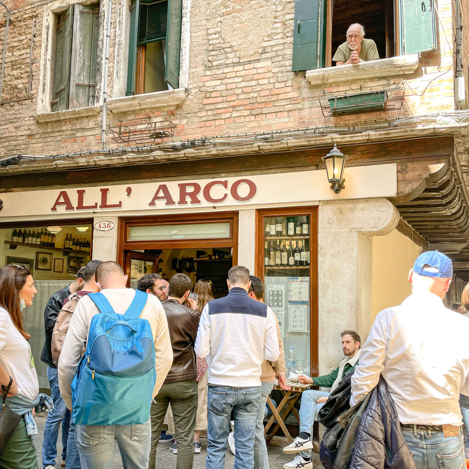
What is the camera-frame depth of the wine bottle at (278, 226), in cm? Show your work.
Edge pixels: (279, 217), (279, 236)
Real size across the line of sight ≈ 27.0 cm
Size in pixels = 236 - 217 = 19 px
Focal length ≈ 480 px
Distance from the camera = focal length * real size / size in pixels = 480 * 27.0 / 19 = 682.1 cm
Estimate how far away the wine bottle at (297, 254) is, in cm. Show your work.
Edge pixels: (296, 240), (297, 265)
Real size across the line of sight ≈ 34.5 cm
Size in pixels = sqrt((297 - 296)^2 + (265 - 240)^2) = 25 px
Distance from the camera = focal length * real size / size in pixels = 480 * 34.5 / 25 = 662.4 cm
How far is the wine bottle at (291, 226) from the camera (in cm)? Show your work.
Edge pixels: (290, 216), (291, 236)
Real size across the line of sight ≈ 26.8 cm
Size in pixels = sqrt((291 - 290)^2 + (236 - 216)^2) = 20 px
Distance from the camera = focal length * real size / size in pixels = 480 * 26.8 / 20 = 643.2 cm
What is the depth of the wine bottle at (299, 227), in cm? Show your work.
Edge pixels: (298, 216), (298, 235)
Real size across the line of sight ≈ 26.5 cm
Size in pixels = 235 - 216 = 19 px
Distance from the camera = focal length * real size / size in pixels = 480 * 26.5 / 19 = 669.5 cm
